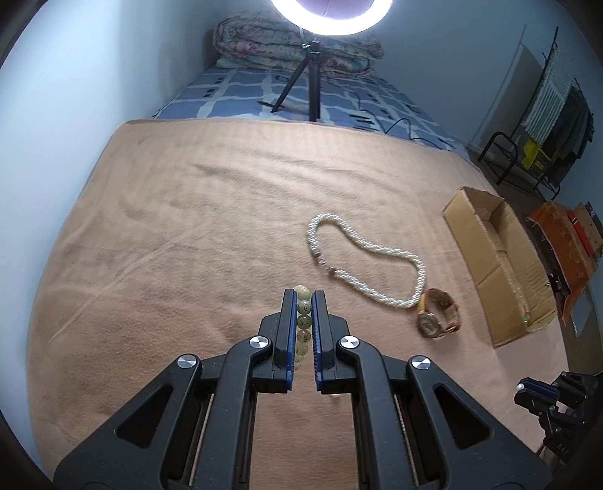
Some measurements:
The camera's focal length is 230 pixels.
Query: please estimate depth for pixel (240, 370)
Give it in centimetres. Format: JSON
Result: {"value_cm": 6.5}
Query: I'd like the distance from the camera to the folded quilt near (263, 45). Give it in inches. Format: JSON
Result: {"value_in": 28.0}
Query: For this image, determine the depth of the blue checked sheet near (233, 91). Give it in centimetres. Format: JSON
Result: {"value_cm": 58.7}
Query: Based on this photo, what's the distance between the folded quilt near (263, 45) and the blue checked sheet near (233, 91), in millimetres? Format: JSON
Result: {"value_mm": 376}
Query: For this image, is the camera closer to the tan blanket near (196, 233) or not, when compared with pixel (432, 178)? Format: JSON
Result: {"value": true}
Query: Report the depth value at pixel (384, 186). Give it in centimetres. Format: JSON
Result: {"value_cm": 36.8}
